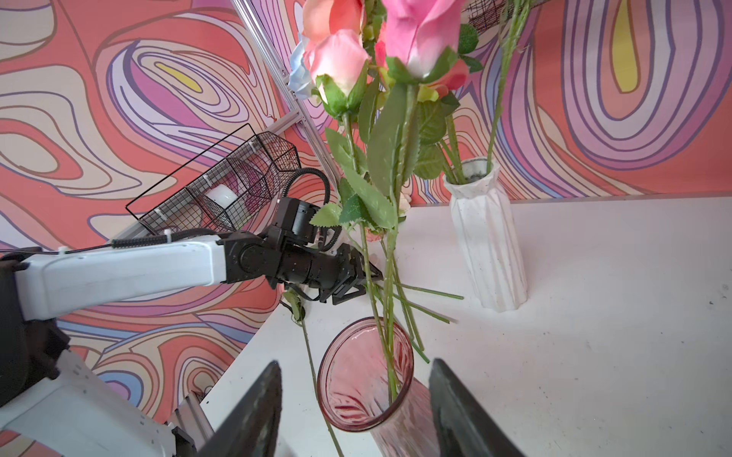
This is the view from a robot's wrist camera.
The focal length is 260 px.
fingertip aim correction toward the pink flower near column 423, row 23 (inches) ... 1.5 to the right; 4.6 up
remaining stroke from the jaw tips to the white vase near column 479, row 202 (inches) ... 9.8
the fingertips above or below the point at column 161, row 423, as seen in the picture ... above
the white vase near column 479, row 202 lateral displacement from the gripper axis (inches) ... 6.7 to the right
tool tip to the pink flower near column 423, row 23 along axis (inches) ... 3.9
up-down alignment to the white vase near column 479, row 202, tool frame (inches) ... 1.4 down
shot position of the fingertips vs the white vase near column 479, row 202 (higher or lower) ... lower
